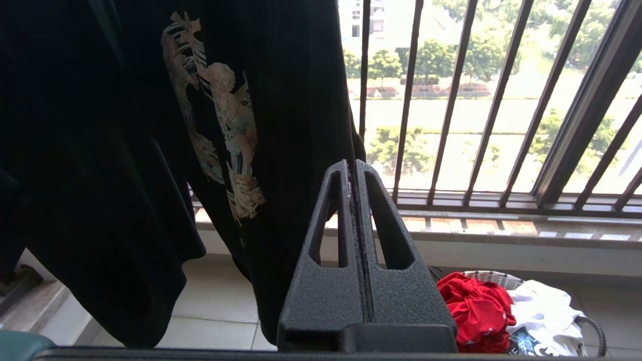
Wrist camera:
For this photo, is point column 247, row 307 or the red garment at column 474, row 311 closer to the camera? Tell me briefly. The red garment at column 474, row 311 is closer to the camera.
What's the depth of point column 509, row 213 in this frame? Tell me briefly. Around 1.25 metres.
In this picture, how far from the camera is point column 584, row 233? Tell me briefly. The depth is 1.18 metres.
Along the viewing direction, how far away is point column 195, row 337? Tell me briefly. Looks like 1.28 metres.
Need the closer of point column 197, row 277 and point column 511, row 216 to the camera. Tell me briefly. Point column 511, row 216.
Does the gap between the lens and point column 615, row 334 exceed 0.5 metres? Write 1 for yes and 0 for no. 1
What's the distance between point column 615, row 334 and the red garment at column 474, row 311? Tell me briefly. My estimate is 0.80 metres.
